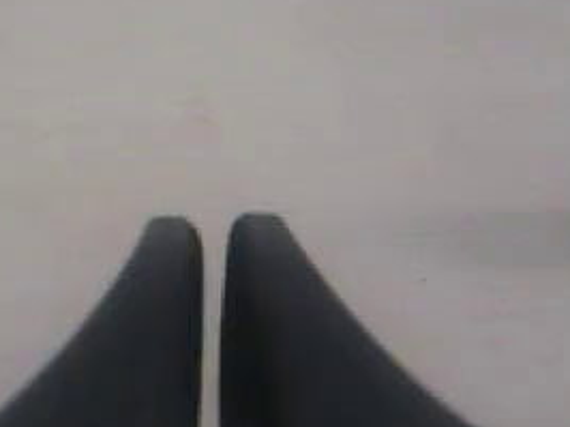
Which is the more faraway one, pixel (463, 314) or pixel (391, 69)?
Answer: pixel (391, 69)
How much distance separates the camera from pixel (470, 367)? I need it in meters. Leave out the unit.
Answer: 0.364
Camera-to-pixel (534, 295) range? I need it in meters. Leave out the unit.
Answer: 0.391
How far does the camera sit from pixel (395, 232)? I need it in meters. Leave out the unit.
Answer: 0.412
